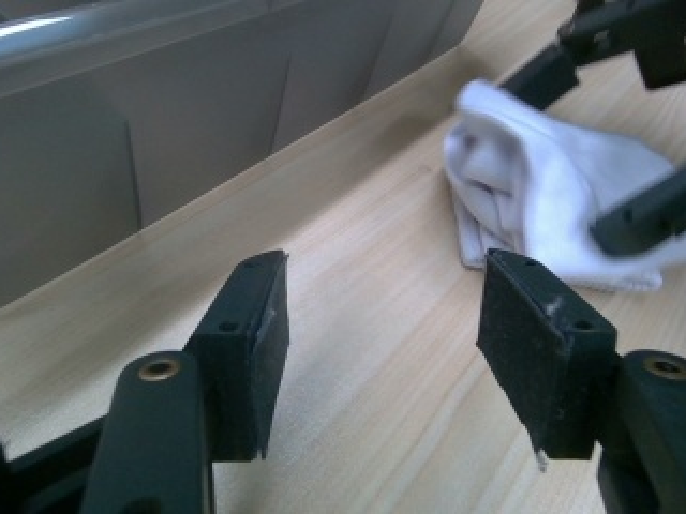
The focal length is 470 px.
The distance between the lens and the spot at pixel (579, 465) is 5.7in.
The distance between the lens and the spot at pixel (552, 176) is 6.1in.
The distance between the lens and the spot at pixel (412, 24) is 8.0in.
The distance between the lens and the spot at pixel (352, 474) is 5.1in.
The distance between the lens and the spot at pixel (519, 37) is 12.1in.
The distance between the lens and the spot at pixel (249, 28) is 4.8in.
